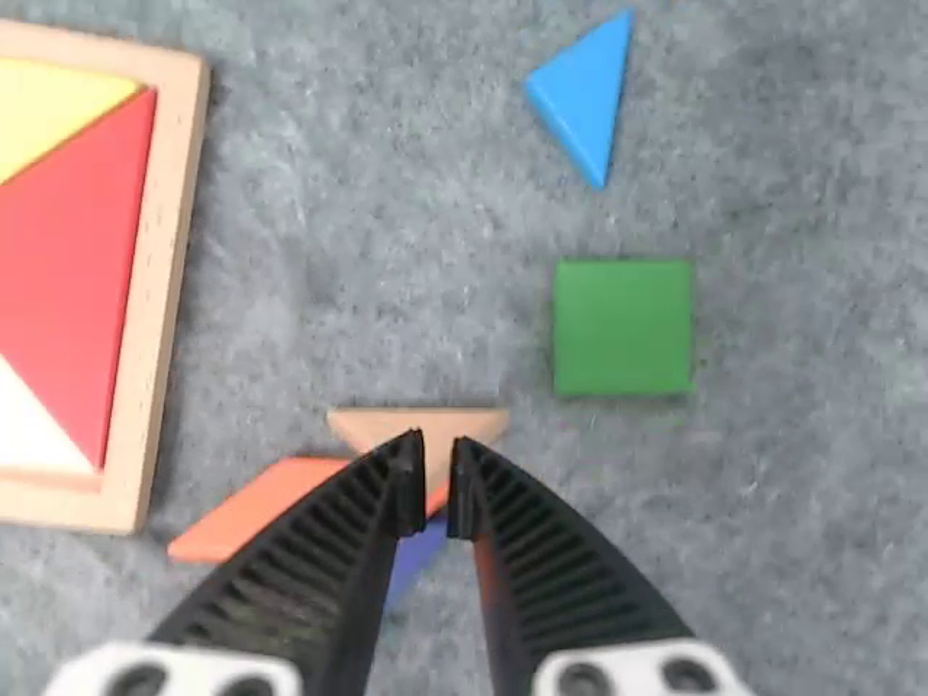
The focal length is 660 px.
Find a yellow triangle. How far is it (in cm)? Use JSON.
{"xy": [57, 108], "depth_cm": 16.1}
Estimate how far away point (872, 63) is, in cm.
18.3
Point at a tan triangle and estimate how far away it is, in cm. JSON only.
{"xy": [380, 425], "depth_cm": 17.5}
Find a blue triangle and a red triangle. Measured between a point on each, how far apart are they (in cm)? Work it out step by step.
Blue triangle: at (585, 87), depth: about 17.0 cm
Red triangle: at (73, 292), depth: about 16.1 cm
Gap across the image: about 13.7 cm
Depth gap = 17.0 - 16.1 = 0.9 cm
Distance = sqrt(gap across the image^2 + depth gap^2) = sqrt(13.7^2 + 0.9^2) = 13.7 cm
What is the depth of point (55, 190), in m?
0.16
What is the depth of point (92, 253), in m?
0.16
